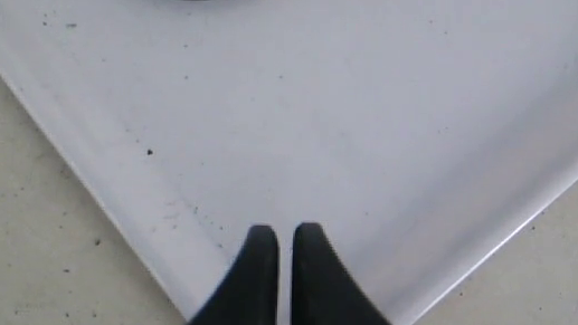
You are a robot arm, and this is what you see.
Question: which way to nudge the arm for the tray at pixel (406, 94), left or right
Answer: Right

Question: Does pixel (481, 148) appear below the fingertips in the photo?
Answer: No

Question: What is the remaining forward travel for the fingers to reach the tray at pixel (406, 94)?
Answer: 8.2 centimeters

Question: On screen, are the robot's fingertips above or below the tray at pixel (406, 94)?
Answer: Below

